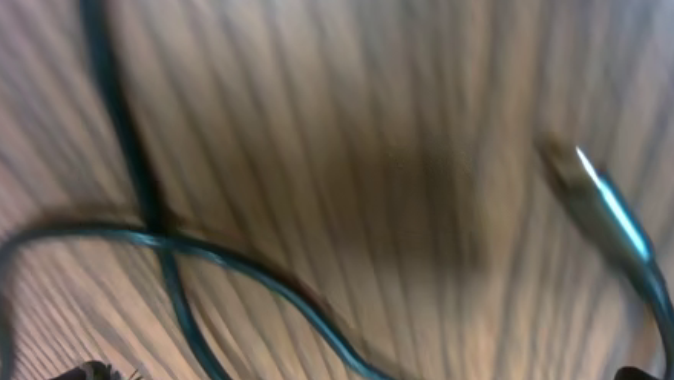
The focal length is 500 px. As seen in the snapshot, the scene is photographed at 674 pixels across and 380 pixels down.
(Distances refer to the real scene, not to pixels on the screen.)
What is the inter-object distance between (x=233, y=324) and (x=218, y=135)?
65mm

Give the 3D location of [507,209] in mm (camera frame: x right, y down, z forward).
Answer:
(39, 4, 112)

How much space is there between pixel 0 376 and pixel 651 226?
0.228 metres

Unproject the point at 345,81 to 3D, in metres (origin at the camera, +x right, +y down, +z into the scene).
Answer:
(0.002, -0.022, 0.102)

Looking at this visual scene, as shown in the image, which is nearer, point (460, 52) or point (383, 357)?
point (460, 52)

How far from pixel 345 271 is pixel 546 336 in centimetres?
5.8

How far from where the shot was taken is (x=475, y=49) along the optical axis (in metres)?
0.094

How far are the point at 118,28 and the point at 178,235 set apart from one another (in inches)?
2.13

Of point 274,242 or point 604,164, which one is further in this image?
point 274,242

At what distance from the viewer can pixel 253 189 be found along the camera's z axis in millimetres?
122

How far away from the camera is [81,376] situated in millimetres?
85

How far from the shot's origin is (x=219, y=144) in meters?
0.117

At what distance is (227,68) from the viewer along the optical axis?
0.347ft

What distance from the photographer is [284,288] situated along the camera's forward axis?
0.139 m

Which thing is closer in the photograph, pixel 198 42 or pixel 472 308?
pixel 198 42

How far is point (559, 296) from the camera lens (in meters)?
0.123

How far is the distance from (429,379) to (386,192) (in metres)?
0.070

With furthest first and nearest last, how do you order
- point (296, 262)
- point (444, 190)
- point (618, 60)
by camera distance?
point (296, 262) → point (444, 190) → point (618, 60)

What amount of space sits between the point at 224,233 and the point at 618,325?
0.106m

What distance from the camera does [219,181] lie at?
12.3 centimetres

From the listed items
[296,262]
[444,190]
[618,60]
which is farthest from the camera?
[296,262]

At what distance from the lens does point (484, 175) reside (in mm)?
108

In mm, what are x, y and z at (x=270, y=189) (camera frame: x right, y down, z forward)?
(-16, 0, 121)
